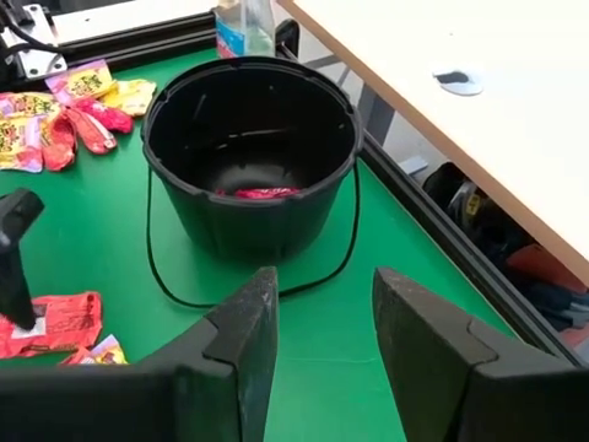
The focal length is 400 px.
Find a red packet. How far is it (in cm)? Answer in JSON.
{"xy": [66, 329], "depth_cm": 33.0}
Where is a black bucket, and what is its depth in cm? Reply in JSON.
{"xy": [253, 127], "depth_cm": 42.8}
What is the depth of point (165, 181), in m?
0.291
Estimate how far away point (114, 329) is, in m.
0.350
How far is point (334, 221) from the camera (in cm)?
43.4
